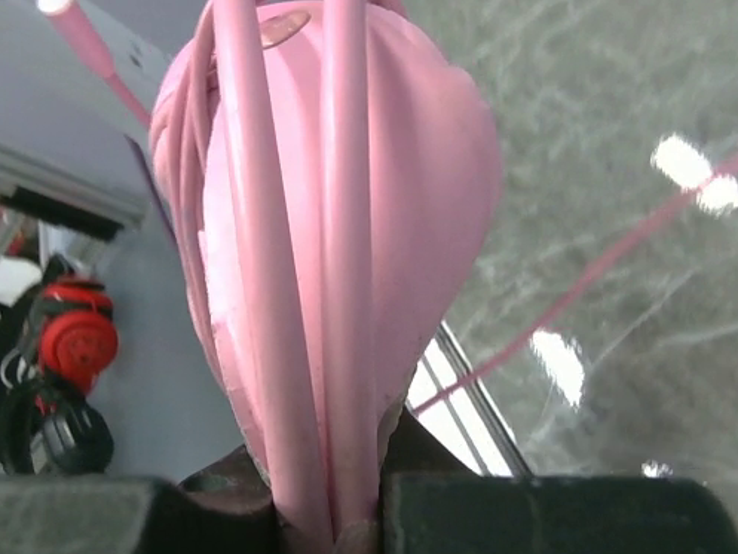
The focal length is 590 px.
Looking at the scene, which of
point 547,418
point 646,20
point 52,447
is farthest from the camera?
point 52,447

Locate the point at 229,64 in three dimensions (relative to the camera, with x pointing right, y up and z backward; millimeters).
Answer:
(-19, 28, -79)

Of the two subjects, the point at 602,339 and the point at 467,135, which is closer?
the point at 467,135

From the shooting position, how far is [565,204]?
395 mm

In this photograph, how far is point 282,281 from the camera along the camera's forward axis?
0.230 feet

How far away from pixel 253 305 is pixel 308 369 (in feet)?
0.03

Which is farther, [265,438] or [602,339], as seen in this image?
[602,339]

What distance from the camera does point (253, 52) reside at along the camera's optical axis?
8.0 cm

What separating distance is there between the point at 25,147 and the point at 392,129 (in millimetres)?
788

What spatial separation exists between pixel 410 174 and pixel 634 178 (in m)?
0.32

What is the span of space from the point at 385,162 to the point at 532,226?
0.34 m

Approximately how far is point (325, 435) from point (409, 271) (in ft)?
0.10

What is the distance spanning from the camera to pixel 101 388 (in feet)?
2.50

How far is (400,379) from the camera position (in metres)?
0.09

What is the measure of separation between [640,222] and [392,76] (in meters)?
0.30

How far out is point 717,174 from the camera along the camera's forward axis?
1.094ft

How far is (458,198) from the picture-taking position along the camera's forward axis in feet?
0.32

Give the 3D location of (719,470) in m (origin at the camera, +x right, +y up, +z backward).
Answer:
(0.178, -0.098, -0.288)

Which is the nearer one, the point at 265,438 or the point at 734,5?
the point at 265,438

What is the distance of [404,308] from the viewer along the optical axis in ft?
0.29

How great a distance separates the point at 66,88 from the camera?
39.4 cm

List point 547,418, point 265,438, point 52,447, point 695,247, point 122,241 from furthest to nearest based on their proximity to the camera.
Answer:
point 122,241, point 52,447, point 547,418, point 695,247, point 265,438

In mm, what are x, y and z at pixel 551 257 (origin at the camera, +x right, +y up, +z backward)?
(122, 13, -390)
